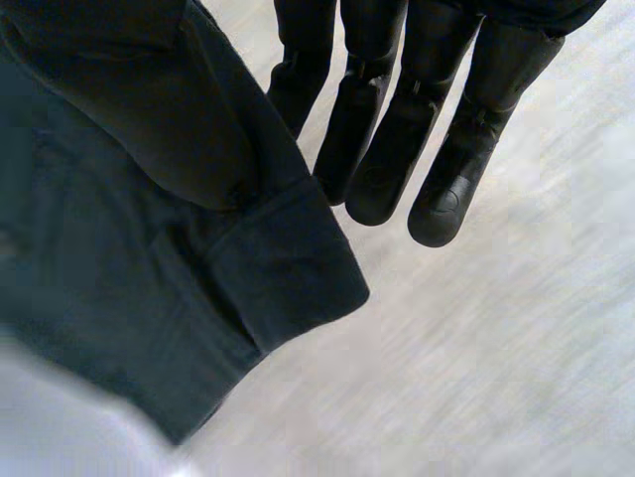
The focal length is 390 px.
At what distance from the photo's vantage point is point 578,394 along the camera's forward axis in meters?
0.470

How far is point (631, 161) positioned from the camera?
0.511 metres

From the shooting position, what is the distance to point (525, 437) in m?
0.469

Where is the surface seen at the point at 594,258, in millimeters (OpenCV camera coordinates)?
(360, 30, 496)

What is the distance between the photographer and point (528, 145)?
0.535 metres

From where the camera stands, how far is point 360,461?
49.0cm

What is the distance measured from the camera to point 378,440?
1.611 feet

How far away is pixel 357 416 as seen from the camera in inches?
19.69

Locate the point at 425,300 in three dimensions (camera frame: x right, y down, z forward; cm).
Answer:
(14.7, 8.6, 51.6)

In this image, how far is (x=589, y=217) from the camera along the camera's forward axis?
506mm

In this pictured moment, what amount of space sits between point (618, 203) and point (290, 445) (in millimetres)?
531

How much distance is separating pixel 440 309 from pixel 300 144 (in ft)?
1.008

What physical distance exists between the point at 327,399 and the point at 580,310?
340 millimetres

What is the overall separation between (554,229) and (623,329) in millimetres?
144
